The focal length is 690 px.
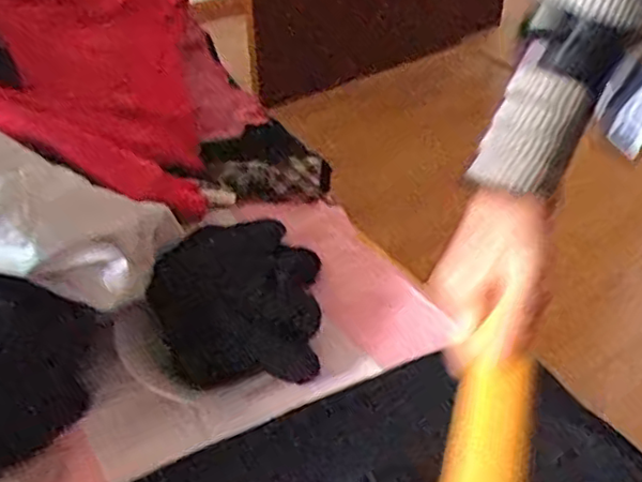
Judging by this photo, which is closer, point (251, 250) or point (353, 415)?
point (353, 415)

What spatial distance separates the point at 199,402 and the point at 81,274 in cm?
14.3

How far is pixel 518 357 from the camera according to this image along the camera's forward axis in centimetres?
39.4

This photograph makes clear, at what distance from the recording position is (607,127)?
0.402 meters

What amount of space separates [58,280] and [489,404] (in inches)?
14.35

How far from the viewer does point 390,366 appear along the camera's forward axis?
2.079 feet

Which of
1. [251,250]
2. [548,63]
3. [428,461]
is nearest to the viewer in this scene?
[548,63]

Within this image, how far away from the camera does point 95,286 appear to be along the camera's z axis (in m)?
0.589

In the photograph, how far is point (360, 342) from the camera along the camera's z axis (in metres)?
0.653

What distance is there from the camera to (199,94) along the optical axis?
38.39 inches

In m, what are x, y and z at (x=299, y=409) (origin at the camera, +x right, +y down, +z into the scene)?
(-0.019, 0.145, 0.593)

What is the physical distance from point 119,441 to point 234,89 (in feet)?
1.997

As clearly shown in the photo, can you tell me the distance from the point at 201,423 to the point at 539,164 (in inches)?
13.78

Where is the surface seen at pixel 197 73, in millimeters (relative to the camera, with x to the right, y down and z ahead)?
(-175, -237, 982)

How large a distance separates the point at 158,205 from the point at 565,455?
0.438 meters

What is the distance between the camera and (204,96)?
3.226 ft

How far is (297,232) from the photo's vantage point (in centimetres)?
75.9

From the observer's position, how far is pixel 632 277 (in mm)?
1449

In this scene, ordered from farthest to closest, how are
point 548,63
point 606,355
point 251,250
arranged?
point 606,355
point 251,250
point 548,63

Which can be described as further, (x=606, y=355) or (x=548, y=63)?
(x=606, y=355)

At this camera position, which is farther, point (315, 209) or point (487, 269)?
point (315, 209)

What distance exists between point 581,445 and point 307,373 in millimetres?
243

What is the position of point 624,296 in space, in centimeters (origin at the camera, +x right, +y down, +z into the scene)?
(63.9, 11.6, 141.0)
